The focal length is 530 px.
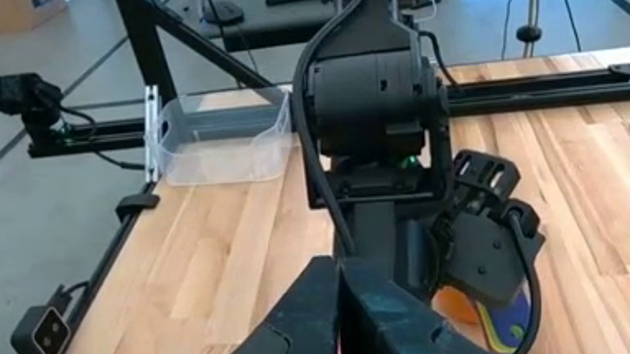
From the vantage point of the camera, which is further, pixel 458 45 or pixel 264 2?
pixel 458 45

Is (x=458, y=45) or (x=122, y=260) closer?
(x=122, y=260)

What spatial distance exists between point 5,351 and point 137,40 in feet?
4.708

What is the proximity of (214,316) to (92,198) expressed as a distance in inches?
82.07

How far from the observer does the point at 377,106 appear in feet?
0.944

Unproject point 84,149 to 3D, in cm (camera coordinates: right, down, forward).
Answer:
(-40.7, -4.9, 92.2)

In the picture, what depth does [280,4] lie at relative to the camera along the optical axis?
1.236 m

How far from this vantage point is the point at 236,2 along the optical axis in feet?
4.213

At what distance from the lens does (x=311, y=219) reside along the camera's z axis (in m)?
0.667

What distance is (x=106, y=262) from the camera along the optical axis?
0.650 metres

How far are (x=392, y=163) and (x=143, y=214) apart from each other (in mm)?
501

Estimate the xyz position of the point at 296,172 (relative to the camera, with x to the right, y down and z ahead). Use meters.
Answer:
(-0.027, -0.007, 0.762)

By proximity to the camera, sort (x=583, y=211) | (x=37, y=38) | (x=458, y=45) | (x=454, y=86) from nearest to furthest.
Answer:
(x=583, y=211) < (x=454, y=86) < (x=458, y=45) < (x=37, y=38)

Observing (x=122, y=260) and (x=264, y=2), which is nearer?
(x=122, y=260)

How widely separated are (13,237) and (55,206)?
0.749 ft

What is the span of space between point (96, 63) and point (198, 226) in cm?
364.2

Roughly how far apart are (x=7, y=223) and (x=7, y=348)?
0.825m

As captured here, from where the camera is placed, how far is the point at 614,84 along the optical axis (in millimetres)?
809

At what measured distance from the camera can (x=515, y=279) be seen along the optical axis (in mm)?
354

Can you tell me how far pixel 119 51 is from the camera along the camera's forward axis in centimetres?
406.9

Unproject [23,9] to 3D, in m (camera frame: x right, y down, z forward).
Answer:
(-2.721, -1.567, 4.855)

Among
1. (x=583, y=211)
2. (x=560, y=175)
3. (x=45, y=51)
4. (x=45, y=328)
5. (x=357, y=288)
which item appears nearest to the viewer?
(x=357, y=288)

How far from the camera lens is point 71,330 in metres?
0.551
